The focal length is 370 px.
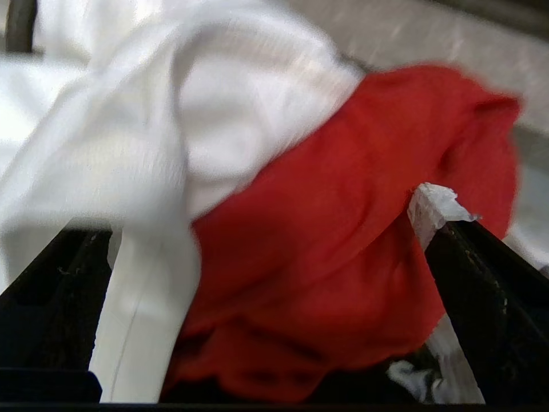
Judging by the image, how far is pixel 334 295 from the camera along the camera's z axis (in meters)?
0.13

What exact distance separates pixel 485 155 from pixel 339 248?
0.258 feet

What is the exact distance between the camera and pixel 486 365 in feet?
0.28

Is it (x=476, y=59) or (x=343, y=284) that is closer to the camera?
(x=343, y=284)

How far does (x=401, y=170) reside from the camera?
144 millimetres

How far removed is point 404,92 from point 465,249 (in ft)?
0.29

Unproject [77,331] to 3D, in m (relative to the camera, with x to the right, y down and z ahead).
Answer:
(-0.043, 0.027, 0.077)

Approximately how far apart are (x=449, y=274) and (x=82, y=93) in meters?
0.12

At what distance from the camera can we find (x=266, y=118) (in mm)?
137

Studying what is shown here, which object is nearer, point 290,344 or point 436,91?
point 290,344

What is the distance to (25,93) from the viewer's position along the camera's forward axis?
0.428 feet

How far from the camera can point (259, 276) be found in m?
0.13

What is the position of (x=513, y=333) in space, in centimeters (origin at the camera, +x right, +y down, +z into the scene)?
(4.7, 2.5, 7.8)

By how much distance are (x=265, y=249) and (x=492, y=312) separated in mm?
66

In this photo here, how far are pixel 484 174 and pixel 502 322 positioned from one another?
0.313 feet

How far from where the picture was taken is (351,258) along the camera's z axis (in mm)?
133

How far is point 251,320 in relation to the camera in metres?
0.12

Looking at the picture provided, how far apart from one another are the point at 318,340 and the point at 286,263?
0.097ft

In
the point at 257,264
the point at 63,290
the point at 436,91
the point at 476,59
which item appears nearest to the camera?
the point at 63,290

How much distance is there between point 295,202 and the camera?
5.25 inches

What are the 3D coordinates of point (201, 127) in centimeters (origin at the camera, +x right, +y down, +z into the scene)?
(-2.5, -2.7, 12.4)

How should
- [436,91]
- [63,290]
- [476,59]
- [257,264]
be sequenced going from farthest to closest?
[476,59], [436,91], [257,264], [63,290]

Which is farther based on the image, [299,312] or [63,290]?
[299,312]
